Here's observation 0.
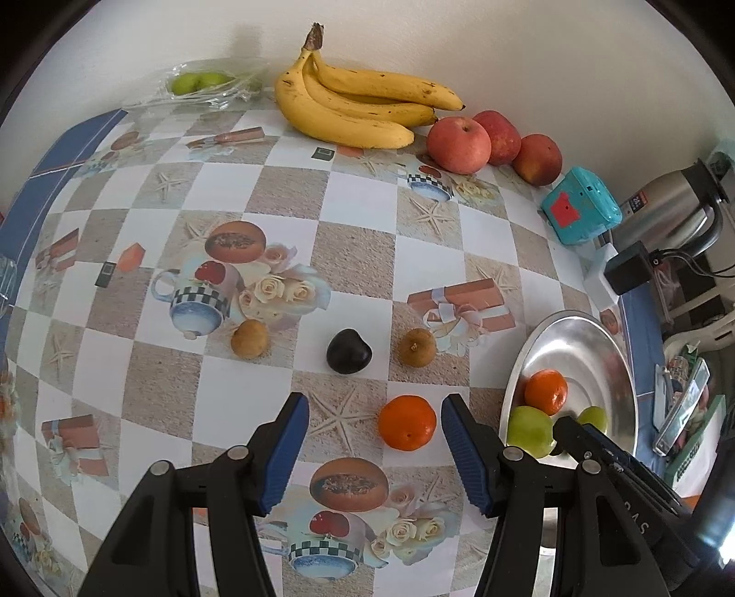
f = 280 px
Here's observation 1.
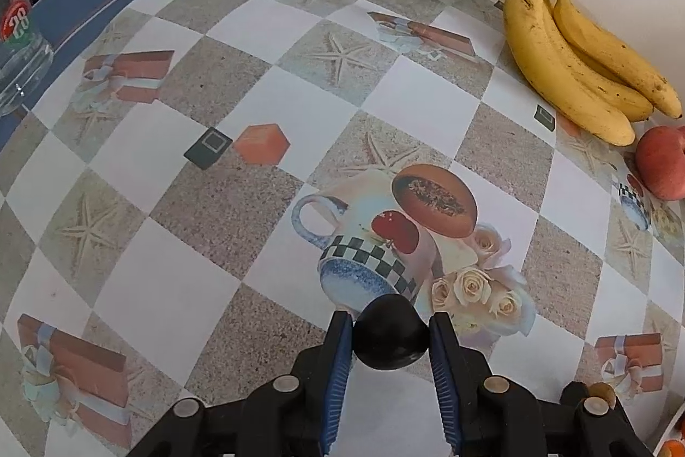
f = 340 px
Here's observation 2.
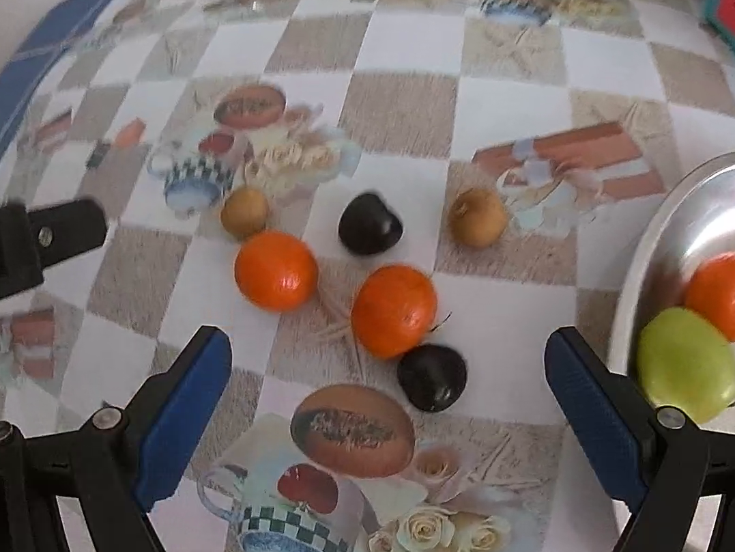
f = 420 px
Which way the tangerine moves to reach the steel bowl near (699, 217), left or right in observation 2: right.
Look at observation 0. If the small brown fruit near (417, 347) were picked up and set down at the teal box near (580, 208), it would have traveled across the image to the right.
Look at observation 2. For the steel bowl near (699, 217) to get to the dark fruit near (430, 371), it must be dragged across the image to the left.
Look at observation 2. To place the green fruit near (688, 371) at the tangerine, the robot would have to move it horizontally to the left in the image.
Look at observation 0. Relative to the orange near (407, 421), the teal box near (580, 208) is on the right in the image.
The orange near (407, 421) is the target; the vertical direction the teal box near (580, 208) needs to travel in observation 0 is down.
